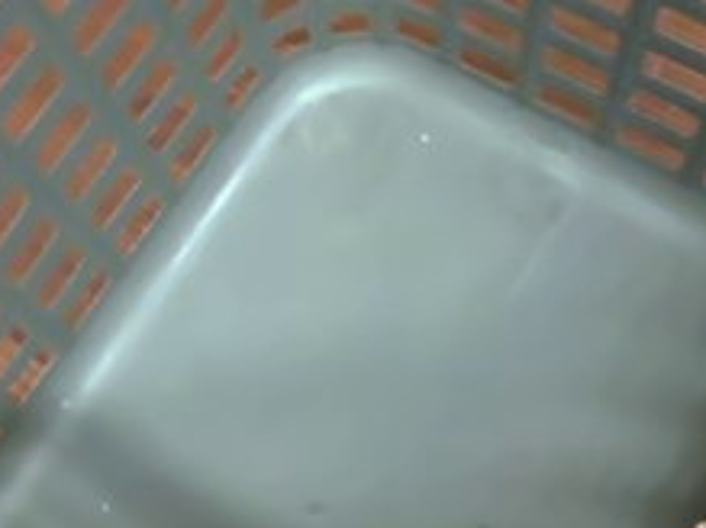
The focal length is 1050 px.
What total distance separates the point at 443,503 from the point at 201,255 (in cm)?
12.1

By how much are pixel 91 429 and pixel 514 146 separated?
17.8 cm

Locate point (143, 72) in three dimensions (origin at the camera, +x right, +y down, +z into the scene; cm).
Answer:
(-6.6, -5.9, 32.5)

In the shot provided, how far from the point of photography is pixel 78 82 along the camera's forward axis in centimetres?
30.2

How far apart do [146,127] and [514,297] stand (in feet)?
0.445

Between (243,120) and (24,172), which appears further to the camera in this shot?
(243,120)

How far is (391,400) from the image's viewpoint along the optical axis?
0.352 metres

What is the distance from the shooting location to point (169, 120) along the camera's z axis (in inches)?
13.77

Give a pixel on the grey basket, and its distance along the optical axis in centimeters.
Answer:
(230,33), 35.1 centimeters

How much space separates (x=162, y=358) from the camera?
363 millimetres

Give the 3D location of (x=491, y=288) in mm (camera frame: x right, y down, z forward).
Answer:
(47, 9, 362)

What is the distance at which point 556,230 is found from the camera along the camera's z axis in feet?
1.204

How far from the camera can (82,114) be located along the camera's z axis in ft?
1.021

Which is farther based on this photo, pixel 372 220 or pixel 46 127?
pixel 372 220

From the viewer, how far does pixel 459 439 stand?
0.346 meters

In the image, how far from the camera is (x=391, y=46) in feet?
1.261

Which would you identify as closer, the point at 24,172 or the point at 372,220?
the point at 24,172

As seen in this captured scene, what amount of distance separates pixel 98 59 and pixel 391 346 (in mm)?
135
